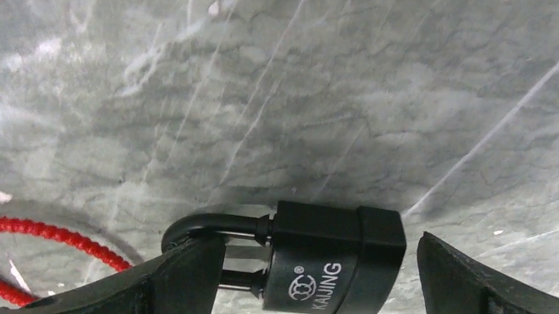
Give me the side offset to the black KAIJING padlock seen at (338, 246), measured from the fingertips. I need it in mm. Tell me briefly.
8 mm right, approximately.
distance camera the black KAIJING padlock seen at (338, 246)
I need it in mm. Answer in a sentence.
It's about 129 mm away.
